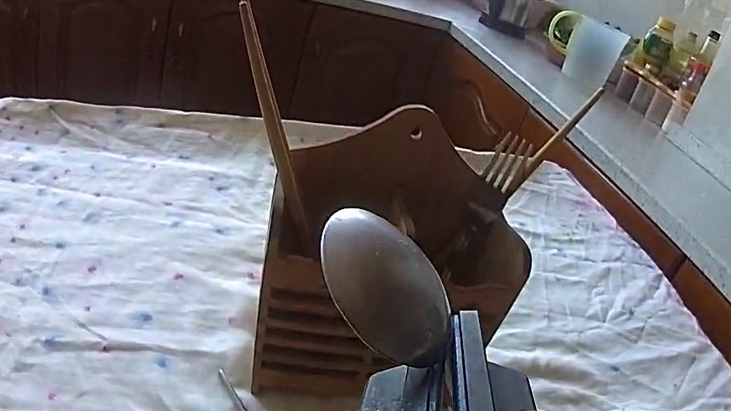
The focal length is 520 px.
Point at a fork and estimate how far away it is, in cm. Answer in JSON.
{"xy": [504, 166], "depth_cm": 32.9}
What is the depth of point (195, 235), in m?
0.401
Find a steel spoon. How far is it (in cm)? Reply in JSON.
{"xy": [383, 283], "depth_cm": 10.0}
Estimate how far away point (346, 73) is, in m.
1.315
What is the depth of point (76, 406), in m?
0.233
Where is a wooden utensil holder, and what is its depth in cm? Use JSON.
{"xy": [307, 329], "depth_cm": 27.9}
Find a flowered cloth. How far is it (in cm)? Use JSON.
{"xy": [48, 274], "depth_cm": 29.8}
